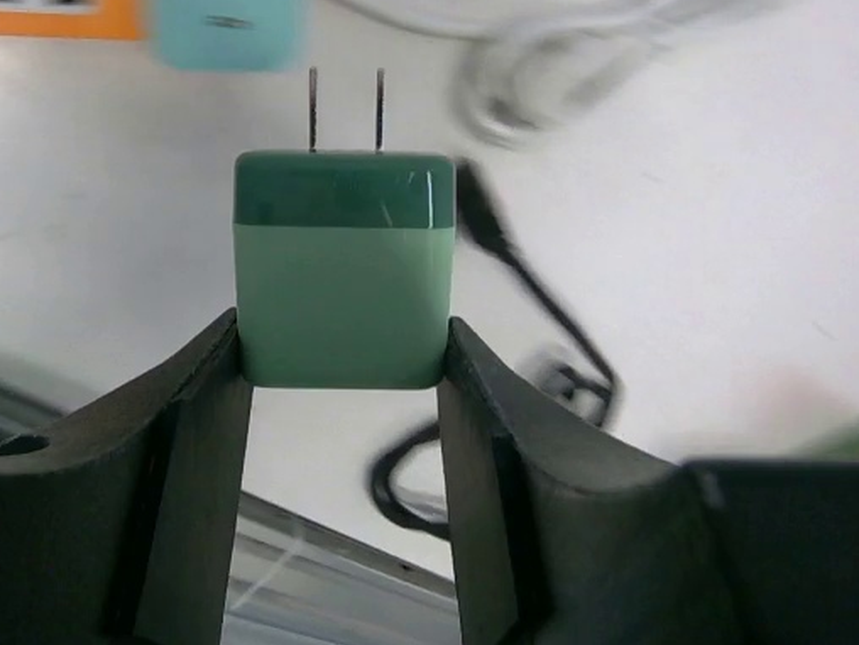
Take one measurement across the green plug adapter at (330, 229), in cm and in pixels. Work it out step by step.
Actual size ~ 4.1 cm
Opposite edges: (234, 229), (454, 229)
Size in the image = 454 - 234 = 220 px
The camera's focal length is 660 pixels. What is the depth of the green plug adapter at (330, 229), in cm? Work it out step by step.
Distance = focal length * actual size / size in the image = 660 * 4.1 / 220 = 12.3 cm
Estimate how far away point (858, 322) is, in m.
0.529
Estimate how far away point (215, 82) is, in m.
0.263
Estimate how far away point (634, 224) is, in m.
0.385
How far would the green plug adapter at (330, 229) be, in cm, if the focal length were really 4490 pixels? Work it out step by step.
Distance = focal length * actual size / size in the image = 4490 * 4.1 / 220 = 83.7 cm
